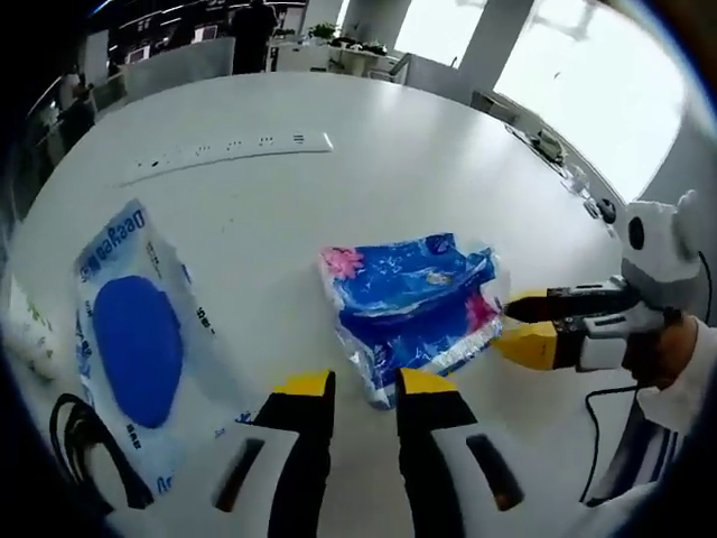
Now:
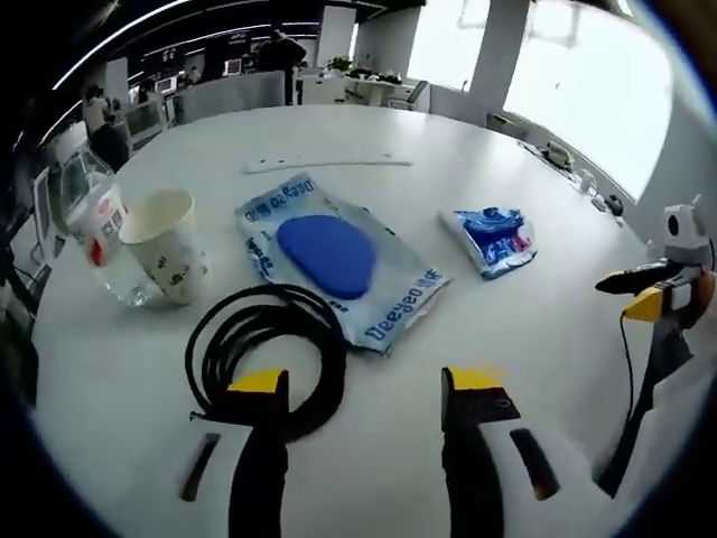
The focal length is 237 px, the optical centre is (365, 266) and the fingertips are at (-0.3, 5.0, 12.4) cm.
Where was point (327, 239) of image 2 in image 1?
[135, 323]
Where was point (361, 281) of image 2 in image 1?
[161, 400]
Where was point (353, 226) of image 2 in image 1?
[167, 301]
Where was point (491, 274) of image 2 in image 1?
[387, 404]
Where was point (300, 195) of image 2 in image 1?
[129, 236]
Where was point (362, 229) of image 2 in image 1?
[175, 307]
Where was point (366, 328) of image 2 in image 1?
[158, 477]
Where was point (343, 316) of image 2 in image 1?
[135, 454]
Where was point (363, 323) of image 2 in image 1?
[157, 465]
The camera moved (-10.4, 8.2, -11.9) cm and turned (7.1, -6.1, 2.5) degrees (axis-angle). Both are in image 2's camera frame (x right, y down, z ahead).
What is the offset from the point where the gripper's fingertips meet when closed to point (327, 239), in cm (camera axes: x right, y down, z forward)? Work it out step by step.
In image 1: (135, 323)
Lens distortion: too large to triangulate
Depth: about 22.1 cm
Right of the camera = (x - centre x) * depth / focal length = (327 - 365) * 22.1 / 237 = -3.5 cm
Down from the camera = (y - centre y) * depth / focal length = (239 - 266) * 22.1 / 237 = -2.5 cm
From the fingertips = (right, down, depth) - fingertips = (-3.5, -2.5, 22.1) - (-0.3, 5.0, 12.4) = (-3.2, -7.5, 9.7) cm
Between the fingers? no
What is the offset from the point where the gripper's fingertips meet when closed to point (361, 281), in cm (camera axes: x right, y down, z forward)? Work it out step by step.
In image 1: (161, 400)
Lens distortion: too large to triangulate
Depth: about 19.6 cm
Right of the camera = (x - centre x) * depth / focal length = (361 - 365) * 19.6 / 237 = -0.3 cm
Down from the camera = (y - centre y) * depth / focal length = (281 - 266) * 19.6 / 237 = 1.2 cm
From the fingertips = (right, down, depth) - fingertips = (-0.3, 1.2, 19.6) - (-0.3, 5.0, 12.4) = (0.0, -3.8, 7.2) cm
Between the fingers? no
